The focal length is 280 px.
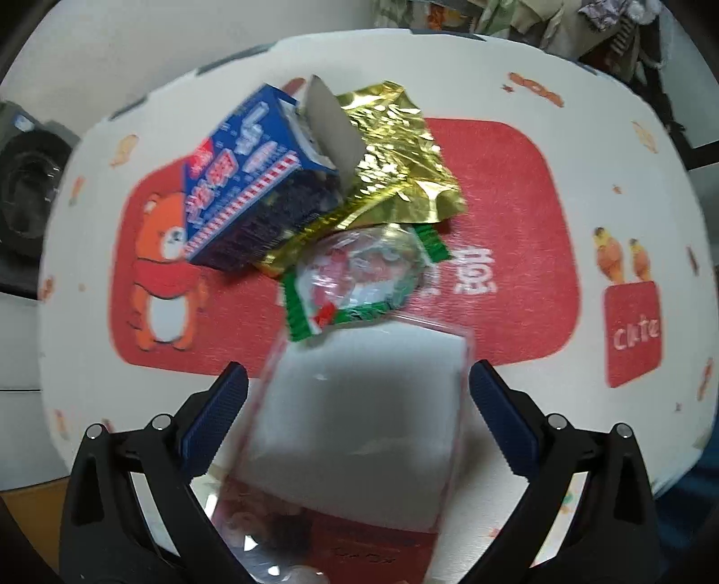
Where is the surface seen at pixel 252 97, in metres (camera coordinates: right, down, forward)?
(-0.062, -0.110, 0.123)

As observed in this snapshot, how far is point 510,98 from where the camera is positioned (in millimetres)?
177

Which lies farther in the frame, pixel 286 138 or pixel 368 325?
pixel 368 325

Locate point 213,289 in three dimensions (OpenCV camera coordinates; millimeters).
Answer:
(-98, 1, 168)

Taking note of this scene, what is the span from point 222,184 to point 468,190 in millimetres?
148

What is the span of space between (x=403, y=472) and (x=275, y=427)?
8.3cm

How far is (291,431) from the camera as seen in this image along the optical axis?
149 mm

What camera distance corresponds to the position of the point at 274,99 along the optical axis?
4.58 inches

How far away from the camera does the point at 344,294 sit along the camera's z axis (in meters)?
0.144

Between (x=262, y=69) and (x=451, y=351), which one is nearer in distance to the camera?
(x=451, y=351)

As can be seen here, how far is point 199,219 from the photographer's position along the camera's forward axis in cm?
12.9

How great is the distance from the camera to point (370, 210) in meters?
0.143

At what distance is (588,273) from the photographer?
0.147 meters

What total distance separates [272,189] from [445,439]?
0.162 m

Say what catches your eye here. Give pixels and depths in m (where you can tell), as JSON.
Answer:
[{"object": "blue carton", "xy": [251, 180], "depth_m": 0.114}, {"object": "gold foil wrapper", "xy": [395, 162], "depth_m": 0.142}, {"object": "red header", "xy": [363, 427], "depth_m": 0.146}, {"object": "green-edged clear wrapper", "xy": [359, 279]}]

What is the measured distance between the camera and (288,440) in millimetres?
148

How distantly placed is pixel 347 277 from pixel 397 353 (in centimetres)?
5.1

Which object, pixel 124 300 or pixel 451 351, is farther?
pixel 124 300
